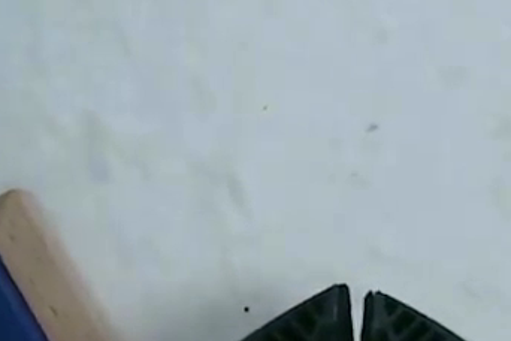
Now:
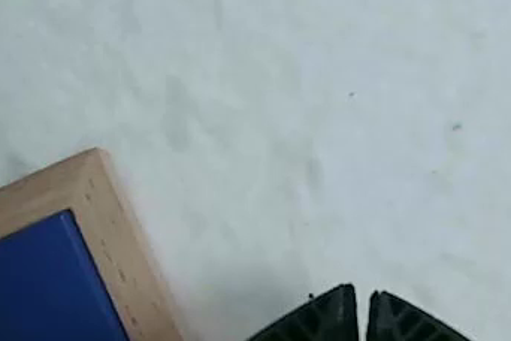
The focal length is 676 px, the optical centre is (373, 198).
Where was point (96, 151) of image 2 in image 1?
[14, 193]
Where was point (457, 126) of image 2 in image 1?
[371, 128]
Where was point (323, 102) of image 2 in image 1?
[238, 119]
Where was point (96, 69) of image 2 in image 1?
[8, 112]
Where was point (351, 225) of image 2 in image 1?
[278, 236]
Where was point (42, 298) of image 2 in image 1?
out of view
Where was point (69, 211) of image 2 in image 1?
out of view
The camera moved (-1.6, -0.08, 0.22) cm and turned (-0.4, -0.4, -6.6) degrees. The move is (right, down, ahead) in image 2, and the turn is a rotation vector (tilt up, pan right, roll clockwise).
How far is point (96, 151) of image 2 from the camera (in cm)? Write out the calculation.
In image 1: (14, 193)
Lens distortion: small
Without the rotation = (14, 193) rotated by (0.4, 0.4, 6.6) degrees = (23, 147)
Disparity in x = 23 - 96 = -73 px
Pixels from centre = 23 - 373 = -350 px
Depth = (focal length · move right - pixels from centre · move ahead) / disparity = (676 · (-1.6) - (-350) · 0.22) / (-73) = (-1081.6 - (-77)) / (-73) = -1004.6 / (-73) = 13.8 cm
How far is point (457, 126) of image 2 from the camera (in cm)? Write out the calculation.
In image 1: (371, 128)
Lens distortion: small
Without the rotation = (371, 128) rotated by (0.4, 0.4, 6.6) degrees = (384, 124)
Disparity in x = 384 - 457 = -73 px
Pixels from centre = 384 - 373 = 11 px
Depth = (focal length · move right - pixels from centre · move ahead) / disparity = (676 · (-1.6) - 11 · 0.22) / (-73) = (-1081.6 - 2.42) / (-73) = -1084.02 / (-73) = 14.8 cm
